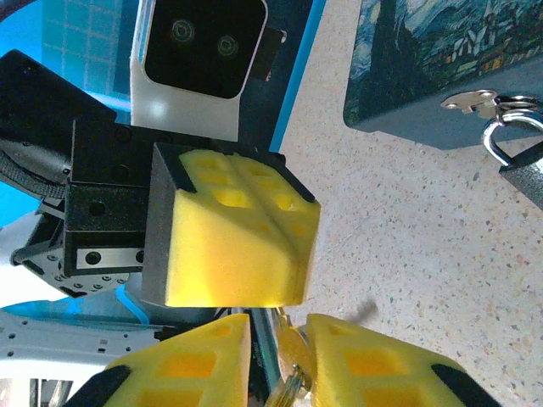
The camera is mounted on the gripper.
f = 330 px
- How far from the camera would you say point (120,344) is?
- That's 41 centimetres.
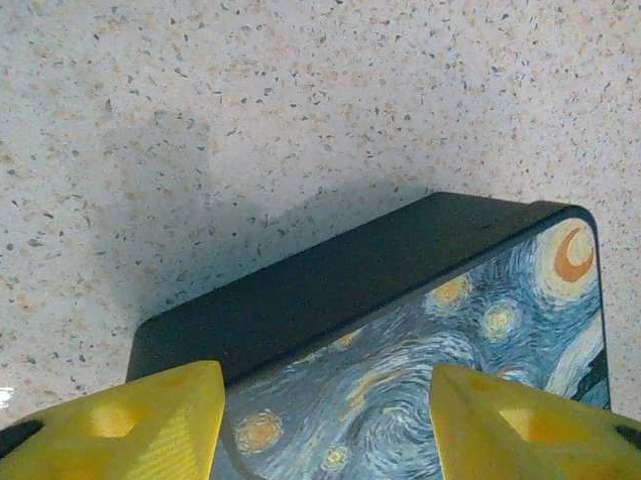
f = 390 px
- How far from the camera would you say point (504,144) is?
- That's 21 centimetres.
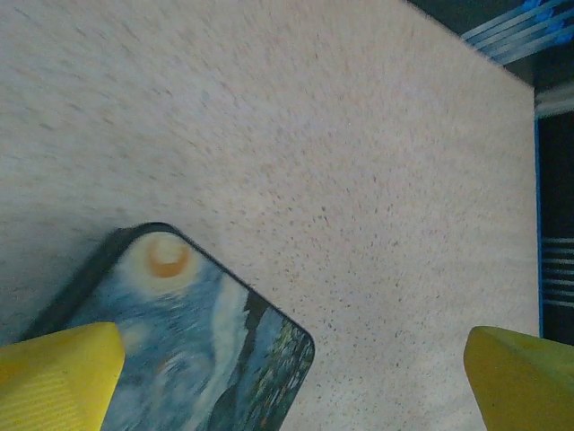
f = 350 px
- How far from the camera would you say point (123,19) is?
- That's 22 centimetres.
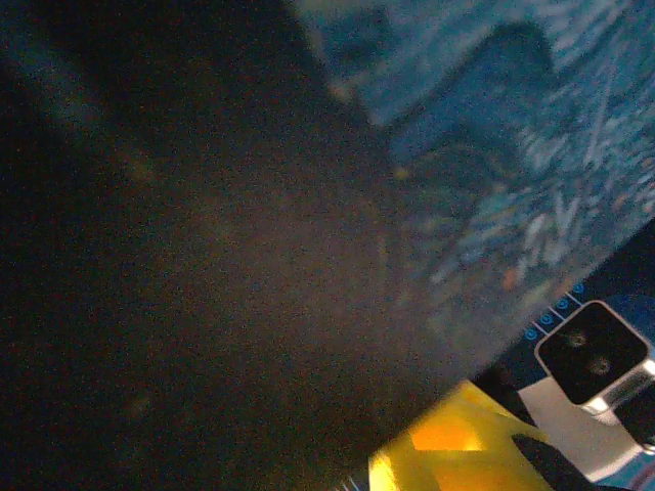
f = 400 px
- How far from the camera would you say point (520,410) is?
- That's 19 centimetres.
